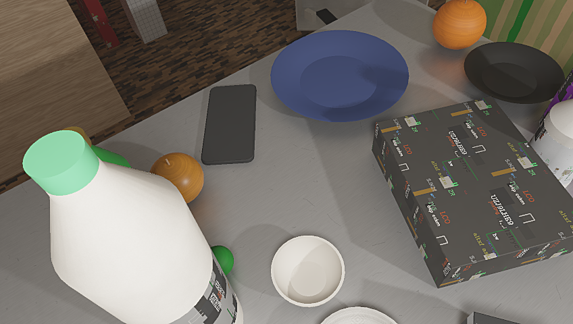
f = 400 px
Of the plate at pixel <513, 72> and the box at pixel <473, 191>, the camera is closer to the box.
Of the phone at pixel <230, 125> and the bottle at pixel <128, 238>, the camera is closer to the bottle.
Of pixel <179, 184> and pixel <51, 30>, the camera is closer to pixel <179, 184>.
Of pixel <132, 95> and pixel <557, 252>, the camera is closer to pixel <557, 252>.
